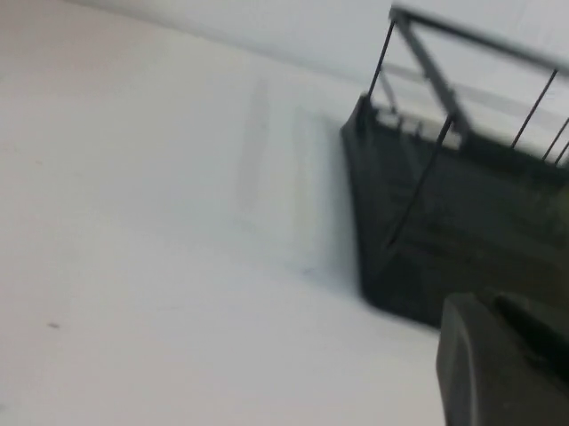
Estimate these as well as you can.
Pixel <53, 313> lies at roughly 30.4 cm from the camera.
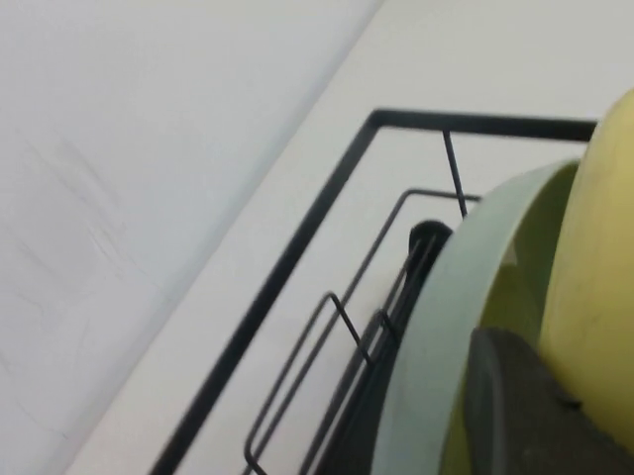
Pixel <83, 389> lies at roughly 43.6 cm from the camera.
